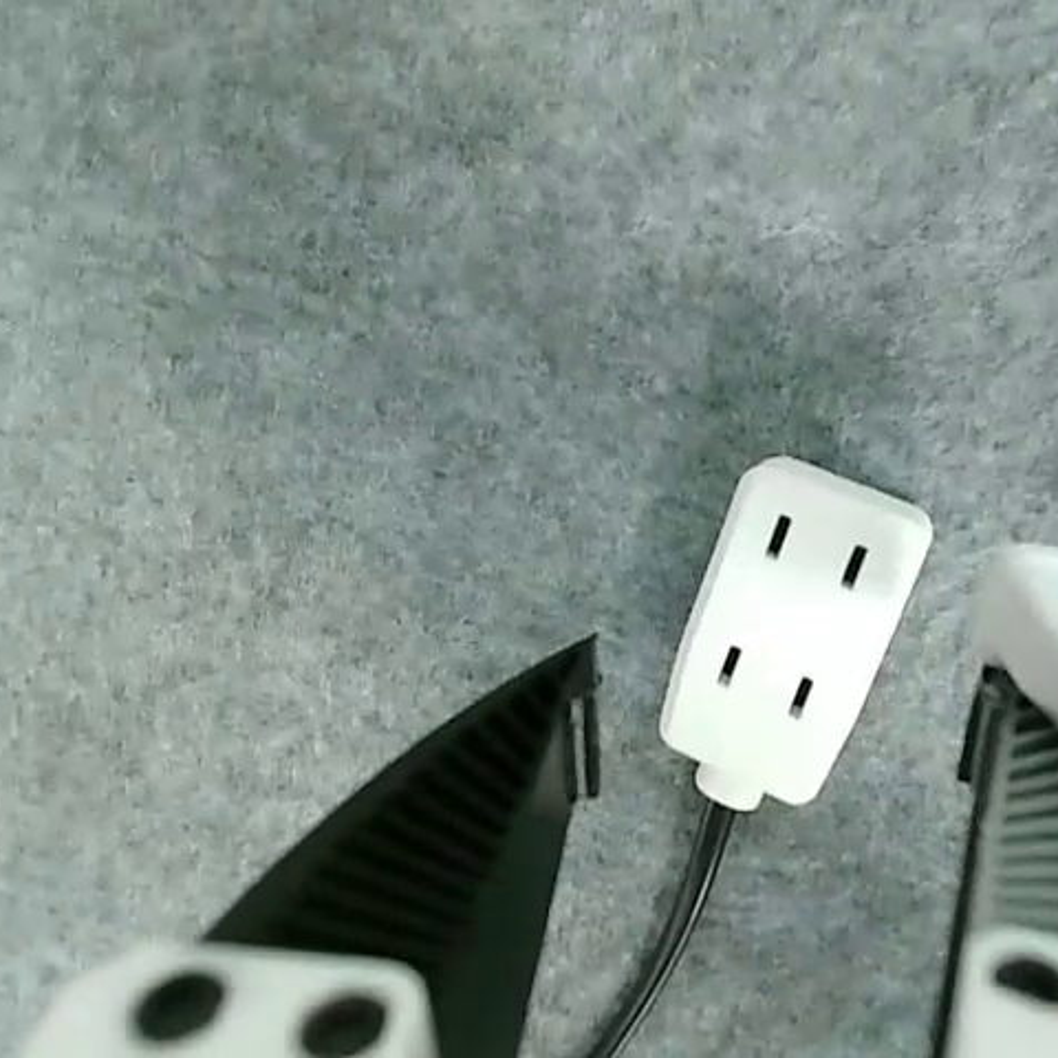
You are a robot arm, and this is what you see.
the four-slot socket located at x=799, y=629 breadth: 3cm.
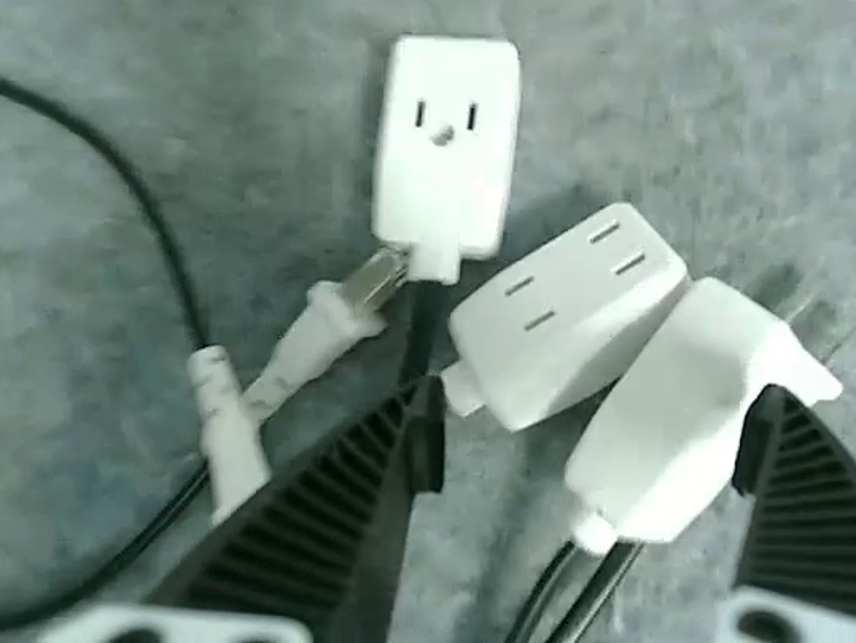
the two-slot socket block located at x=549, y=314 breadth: 3cm.
